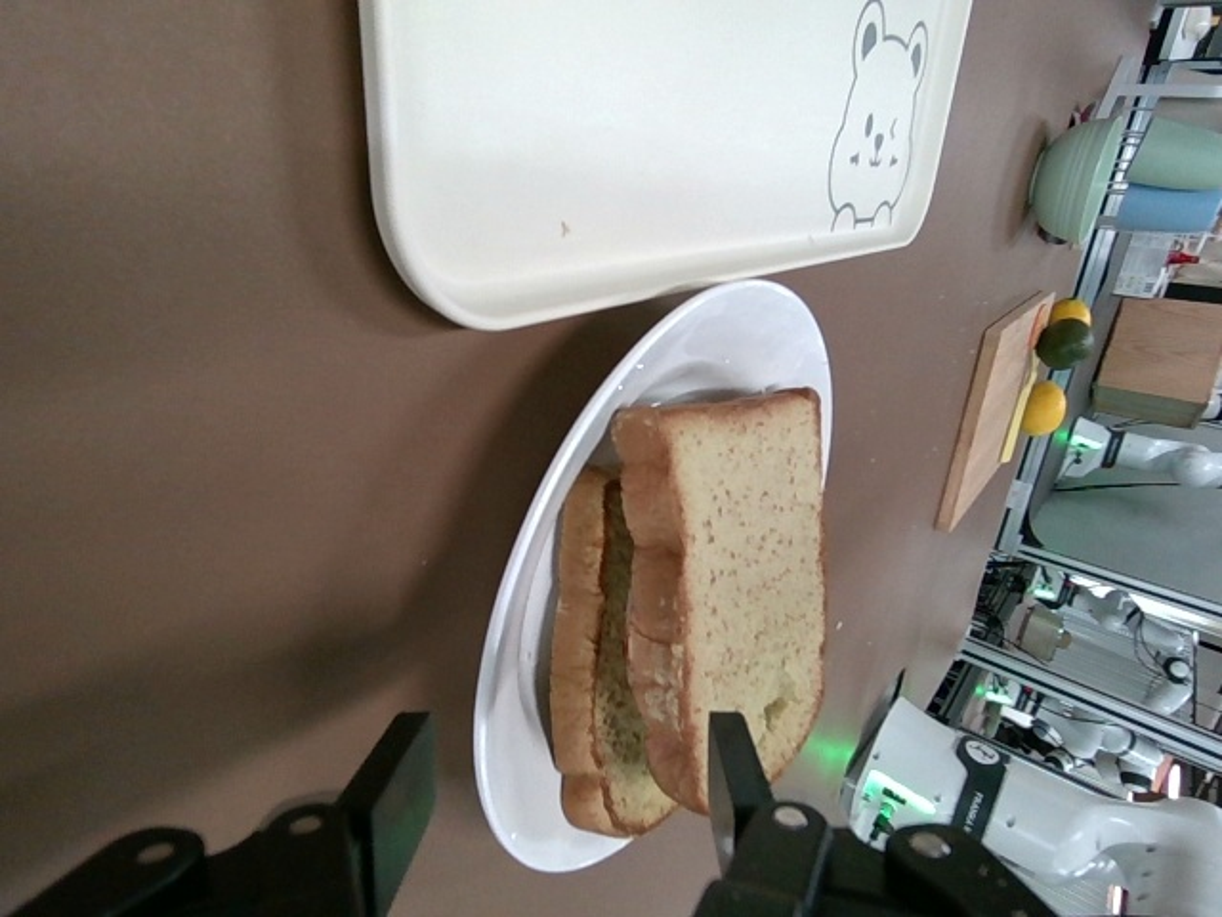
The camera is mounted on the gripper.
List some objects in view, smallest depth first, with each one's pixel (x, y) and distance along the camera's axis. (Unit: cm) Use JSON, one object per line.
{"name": "white bear tray", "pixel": [533, 161], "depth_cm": 19.1}
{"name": "bread slice", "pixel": [722, 499], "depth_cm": 23.3}
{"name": "bread slice", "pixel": [598, 730], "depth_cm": 24.4}
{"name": "white oval plate", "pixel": [741, 337], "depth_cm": 26.5}
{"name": "light green bowl", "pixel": [1068, 188], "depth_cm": 69.7}
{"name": "wooden cutting board", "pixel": [1005, 365], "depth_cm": 81.7}
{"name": "green avocado", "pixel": [1064, 344], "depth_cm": 93.6}
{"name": "blue cup", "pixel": [1142, 207], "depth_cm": 94.6}
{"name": "yellow lemon", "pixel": [1074, 308], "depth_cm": 98.1}
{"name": "yellow lemon", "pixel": [1045, 409], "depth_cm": 102.9}

